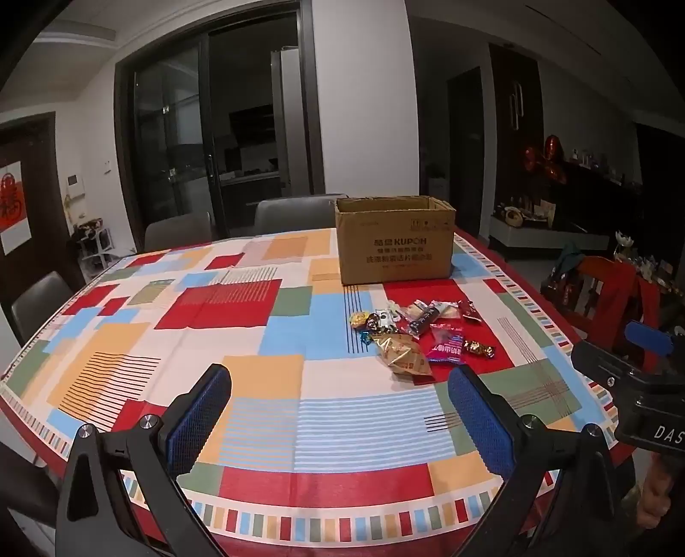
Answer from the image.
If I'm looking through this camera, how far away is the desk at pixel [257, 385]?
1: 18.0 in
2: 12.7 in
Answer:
2
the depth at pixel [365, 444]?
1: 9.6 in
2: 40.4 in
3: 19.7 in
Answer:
1
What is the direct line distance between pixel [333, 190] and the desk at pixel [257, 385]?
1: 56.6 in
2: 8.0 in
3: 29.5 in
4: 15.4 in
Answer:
1
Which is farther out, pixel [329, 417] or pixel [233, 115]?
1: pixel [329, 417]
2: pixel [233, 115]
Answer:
2
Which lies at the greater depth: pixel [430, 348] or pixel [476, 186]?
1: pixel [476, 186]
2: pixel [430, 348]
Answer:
1
